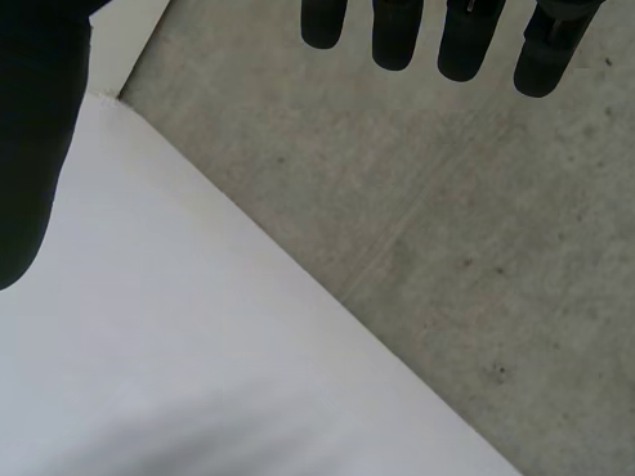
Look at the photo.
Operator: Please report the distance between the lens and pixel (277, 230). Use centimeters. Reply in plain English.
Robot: Looking through the camera, pixel (277, 230) is about 76.3 centimeters away.
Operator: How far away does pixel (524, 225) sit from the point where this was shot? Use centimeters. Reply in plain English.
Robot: From the viewpoint of this photo, pixel (524, 225) is 60.9 centimeters away.
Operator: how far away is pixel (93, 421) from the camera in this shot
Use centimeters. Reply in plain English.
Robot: Seen from the camera, pixel (93, 421) lies at a depth of 26.9 centimeters.
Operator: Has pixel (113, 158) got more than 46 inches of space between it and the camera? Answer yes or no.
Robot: No
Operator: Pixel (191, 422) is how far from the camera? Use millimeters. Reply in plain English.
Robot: From where the picture was taken, pixel (191, 422) is about 314 millimeters away.
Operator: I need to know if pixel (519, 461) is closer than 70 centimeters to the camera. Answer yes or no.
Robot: Yes
